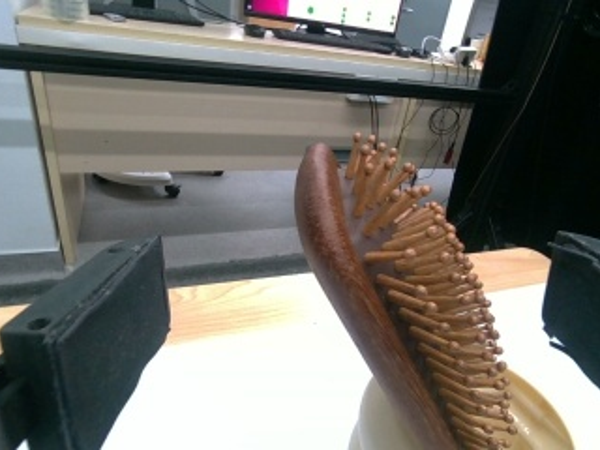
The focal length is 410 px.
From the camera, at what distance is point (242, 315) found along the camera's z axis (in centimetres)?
37.4

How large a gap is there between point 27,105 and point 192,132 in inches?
16.86

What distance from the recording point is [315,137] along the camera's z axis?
142.4 cm

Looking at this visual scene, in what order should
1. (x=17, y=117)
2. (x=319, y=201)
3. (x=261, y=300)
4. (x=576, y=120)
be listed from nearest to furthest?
(x=319, y=201), (x=261, y=300), (x=17, y=117), (x=576, y=120)

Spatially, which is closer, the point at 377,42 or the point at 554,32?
the point at 554,32

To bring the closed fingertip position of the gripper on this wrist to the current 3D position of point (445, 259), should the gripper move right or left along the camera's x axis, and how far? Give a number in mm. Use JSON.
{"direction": "right", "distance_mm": 28}

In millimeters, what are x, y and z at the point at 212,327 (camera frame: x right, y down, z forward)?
(-75, 89, 355)

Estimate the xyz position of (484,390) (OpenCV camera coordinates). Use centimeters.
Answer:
(5.8, 5.2, 12.5)

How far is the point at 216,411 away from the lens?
27.4cm

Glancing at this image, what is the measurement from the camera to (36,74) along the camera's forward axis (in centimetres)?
106.5

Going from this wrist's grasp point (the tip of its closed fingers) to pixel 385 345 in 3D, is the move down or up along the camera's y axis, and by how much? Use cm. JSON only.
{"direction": "down", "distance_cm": 2.5}

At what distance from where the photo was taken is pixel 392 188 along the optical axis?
11.6 cm

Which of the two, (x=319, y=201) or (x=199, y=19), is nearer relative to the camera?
(x=319, y=201)

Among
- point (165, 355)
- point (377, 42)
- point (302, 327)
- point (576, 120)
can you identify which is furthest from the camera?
point (377, 42)

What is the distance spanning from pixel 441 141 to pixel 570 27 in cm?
57.0

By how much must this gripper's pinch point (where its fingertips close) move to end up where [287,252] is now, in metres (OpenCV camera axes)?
(-0.059, 0.098, 1.468)

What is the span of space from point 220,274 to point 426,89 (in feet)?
2.904

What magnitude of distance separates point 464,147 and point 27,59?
1205mm

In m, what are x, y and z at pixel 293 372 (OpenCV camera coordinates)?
(-0.005, 0.113, 0.311)

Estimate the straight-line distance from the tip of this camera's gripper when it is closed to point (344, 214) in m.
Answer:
0.011

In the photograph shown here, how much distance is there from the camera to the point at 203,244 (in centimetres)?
155.3

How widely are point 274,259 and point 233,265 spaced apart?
15.8 cm

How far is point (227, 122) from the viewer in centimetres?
130.1

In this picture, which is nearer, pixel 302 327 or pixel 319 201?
pixel 319 201

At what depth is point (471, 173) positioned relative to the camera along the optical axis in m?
1.380

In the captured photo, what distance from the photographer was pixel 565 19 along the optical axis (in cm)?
109.8

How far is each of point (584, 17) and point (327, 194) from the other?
1.409 meters
